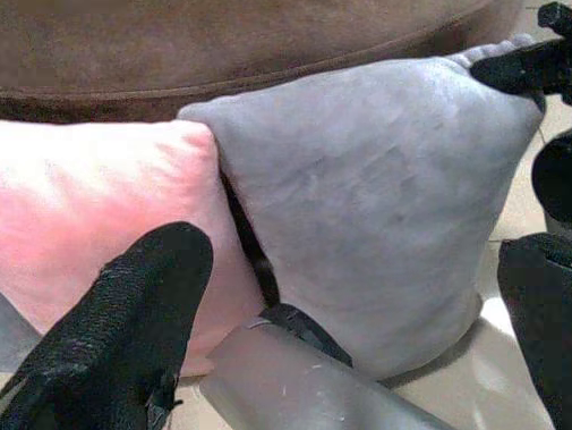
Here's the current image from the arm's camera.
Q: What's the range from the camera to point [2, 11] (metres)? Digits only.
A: 0.362
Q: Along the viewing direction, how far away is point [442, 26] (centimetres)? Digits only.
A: 38.0
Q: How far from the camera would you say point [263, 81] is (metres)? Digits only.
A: 0.372
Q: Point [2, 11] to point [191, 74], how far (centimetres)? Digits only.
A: 15.1
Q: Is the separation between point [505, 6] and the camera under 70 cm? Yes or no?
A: yes
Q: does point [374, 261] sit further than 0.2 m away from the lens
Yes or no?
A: yes
